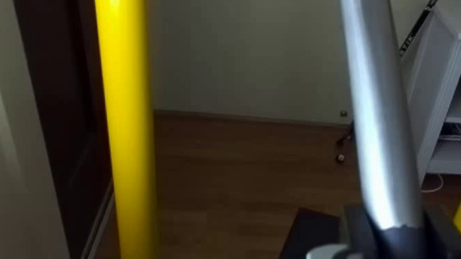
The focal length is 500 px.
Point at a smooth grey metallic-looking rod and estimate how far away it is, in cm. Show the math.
Location: (387, 159)
Opposite edges: (351, 87), (400, 80)
Span in pixels = √((400 - 351)² + (87 - 80)²) = 49 px
True span ≈ 1.6 cm
Distance from the camera = focal length × true span / span in pixels = 500 × 1.6 / 49 = 16.3 cm
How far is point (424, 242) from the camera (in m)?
0.149
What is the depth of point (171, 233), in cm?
158.5
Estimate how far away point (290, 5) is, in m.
1.802
